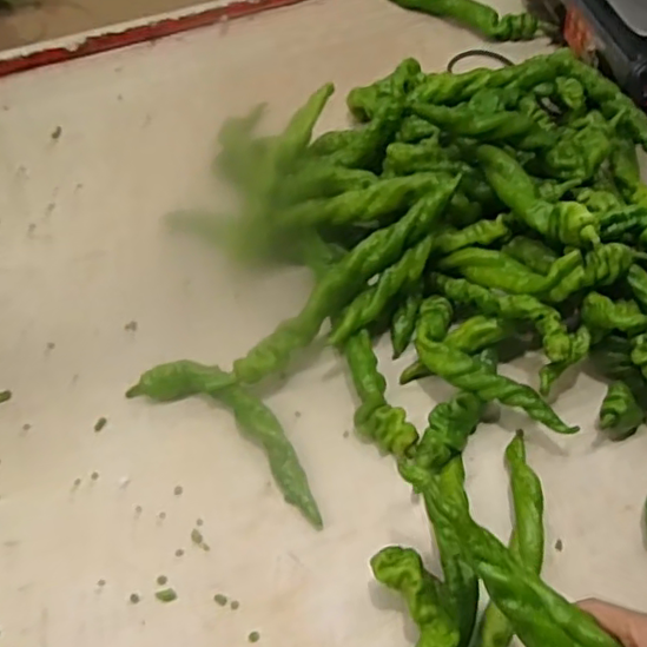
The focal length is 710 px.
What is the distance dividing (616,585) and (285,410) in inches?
13.43

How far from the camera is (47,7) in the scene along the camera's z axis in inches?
48.01

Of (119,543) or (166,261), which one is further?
(166,261)

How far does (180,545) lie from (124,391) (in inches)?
7.07

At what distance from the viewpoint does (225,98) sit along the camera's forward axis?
1.00m

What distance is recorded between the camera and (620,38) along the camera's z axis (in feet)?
2.67

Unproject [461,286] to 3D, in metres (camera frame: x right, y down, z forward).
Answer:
(0.138, -0.036, 0.702)

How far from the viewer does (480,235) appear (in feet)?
2.29

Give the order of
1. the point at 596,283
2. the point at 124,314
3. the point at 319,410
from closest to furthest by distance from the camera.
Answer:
the point at 596,283, the point at 319,410, the point at 124,314

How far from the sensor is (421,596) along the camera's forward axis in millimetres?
526

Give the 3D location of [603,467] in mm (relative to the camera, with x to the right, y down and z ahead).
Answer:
(259, 133, 628)

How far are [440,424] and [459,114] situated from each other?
11.44 inches

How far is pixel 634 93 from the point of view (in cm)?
81.1

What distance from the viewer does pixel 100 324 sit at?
791mm

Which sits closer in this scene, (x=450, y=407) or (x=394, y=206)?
(x=450, y=407)

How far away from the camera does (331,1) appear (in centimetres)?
107.5

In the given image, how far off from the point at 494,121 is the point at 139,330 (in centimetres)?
42.5

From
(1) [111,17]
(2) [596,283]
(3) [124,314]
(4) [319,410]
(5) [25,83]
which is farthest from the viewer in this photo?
(1) [111,17]

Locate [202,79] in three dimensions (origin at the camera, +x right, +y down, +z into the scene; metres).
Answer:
(-0.160, -0.330, 1.022)

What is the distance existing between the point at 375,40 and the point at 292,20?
0.12 m

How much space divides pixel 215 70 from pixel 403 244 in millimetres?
503

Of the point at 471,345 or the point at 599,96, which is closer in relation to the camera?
the point at 471,345

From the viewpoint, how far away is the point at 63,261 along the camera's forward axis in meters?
0.84
